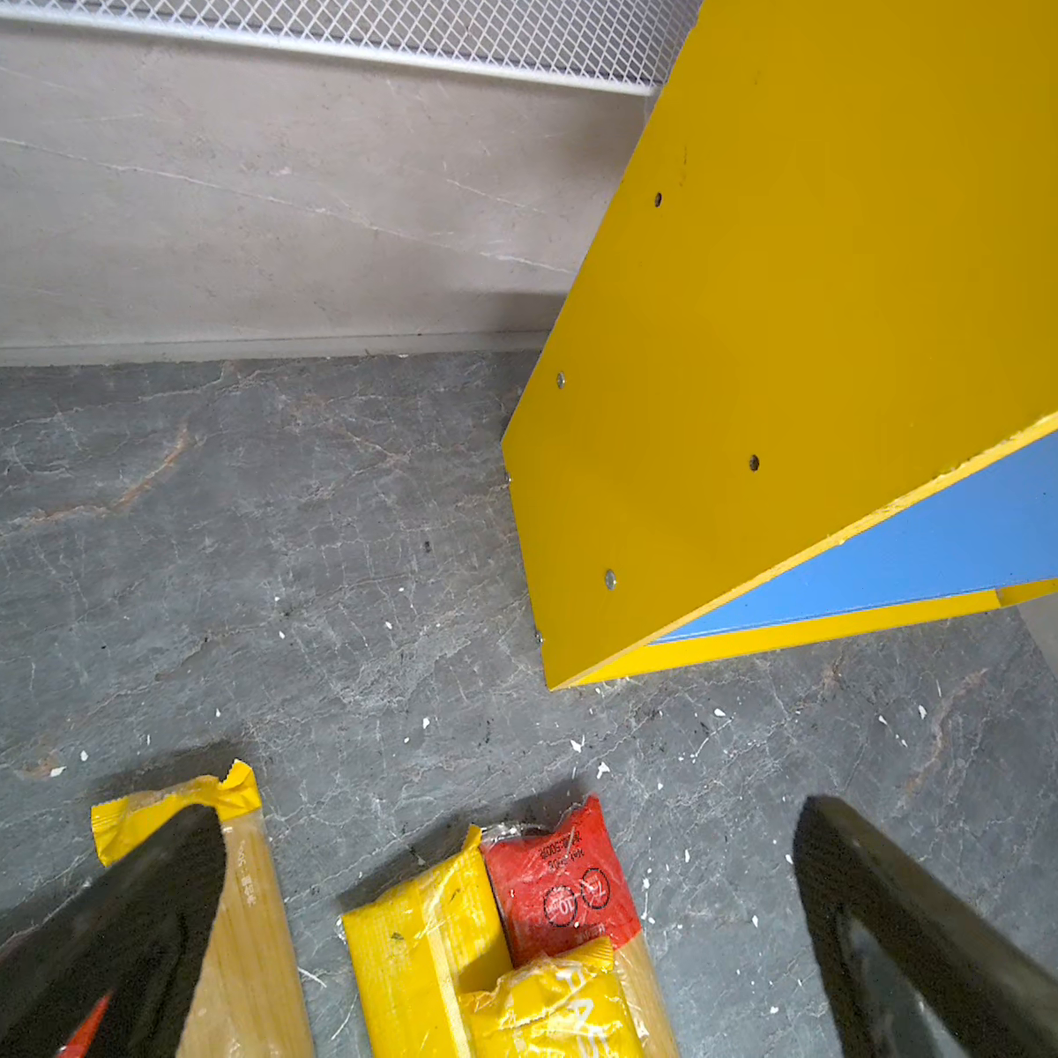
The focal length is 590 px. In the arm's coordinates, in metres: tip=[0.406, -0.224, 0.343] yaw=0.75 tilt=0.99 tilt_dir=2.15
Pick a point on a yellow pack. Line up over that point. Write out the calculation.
Yellow pack: at (428, 949)
Spot straight below the gripper: (375, 848)
Error right in the picture ~ 0.034 m
Error up in the picture ~ -0.048 m
Picture right, in the arm's axes = (cos(yaw), sin(yaw)) = (cos(0.75), sin(0.75)) = (0.732, 0.682)
Picture up, in the arm's axes = (-sin(yaw), cos(yaw)) = (-0.682, 0.732)
Move = error right * picture right + error up * picture up = 0.034 * (0.732, 0.682) + (-0.048) * (-0.682, 0.732) = (0.058, -0.012) m
New position = tip + move = (0.406, -0.224) + (0.058, -0.012) = (0.464, -0.236) m
Distance to move = sqrt(0.058**2 + (-0.012)**2) = 0.059 m
Lined up before moving (within 0.02 m)? 0.059 >= 0.02, so no
